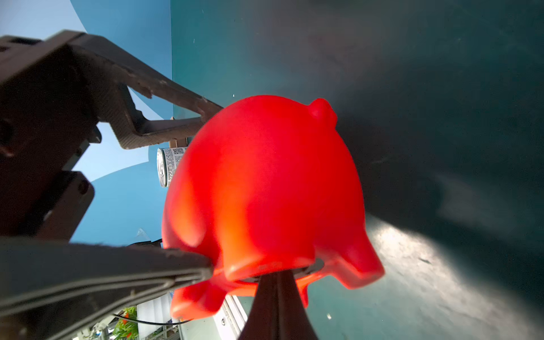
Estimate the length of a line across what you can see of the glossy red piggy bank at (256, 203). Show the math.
True size ≈ 9.0 cm
Edges: (163, 215), (361, 191)
Size in pixels = √((361 − 163)² + (215 − 191)²) = 199 px
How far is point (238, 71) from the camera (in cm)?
22.2
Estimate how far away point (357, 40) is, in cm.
11.4
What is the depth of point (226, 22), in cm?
23.5
